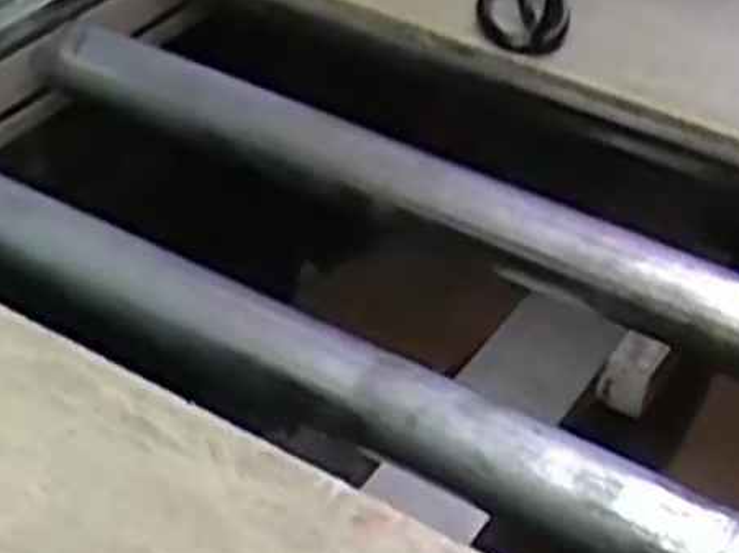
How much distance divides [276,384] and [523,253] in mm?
163

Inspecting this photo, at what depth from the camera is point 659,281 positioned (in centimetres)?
63.8

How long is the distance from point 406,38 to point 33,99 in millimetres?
249

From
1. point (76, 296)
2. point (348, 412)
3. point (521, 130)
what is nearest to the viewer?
point (348, 412)

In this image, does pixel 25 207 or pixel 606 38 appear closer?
pixel 25 207

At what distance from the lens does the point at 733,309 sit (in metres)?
0.62

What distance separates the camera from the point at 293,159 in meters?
0.73

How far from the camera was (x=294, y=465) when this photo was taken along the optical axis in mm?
515

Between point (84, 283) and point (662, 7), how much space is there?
42.4 centimetres

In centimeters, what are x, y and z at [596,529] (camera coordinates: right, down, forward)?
(9.8, 11.0, 52.4)

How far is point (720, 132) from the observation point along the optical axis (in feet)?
2.35

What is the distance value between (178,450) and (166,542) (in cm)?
4.6

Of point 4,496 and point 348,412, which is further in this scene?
point 348,412

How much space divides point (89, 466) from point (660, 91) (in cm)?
41.4

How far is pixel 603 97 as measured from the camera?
751mm

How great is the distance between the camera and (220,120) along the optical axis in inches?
29.53

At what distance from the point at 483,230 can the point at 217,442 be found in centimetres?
22.5

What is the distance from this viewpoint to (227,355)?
60.3cm

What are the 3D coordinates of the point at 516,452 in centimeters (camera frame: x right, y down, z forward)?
(6.5, 7.7, 53.7)

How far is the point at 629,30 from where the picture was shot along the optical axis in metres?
0.82

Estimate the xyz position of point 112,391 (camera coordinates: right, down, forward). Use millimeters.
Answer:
(-112, 50, 546)

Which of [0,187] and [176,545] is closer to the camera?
[176,545]

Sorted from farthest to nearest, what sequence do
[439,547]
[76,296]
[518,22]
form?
[518,22]
[76,296]
[439,547]
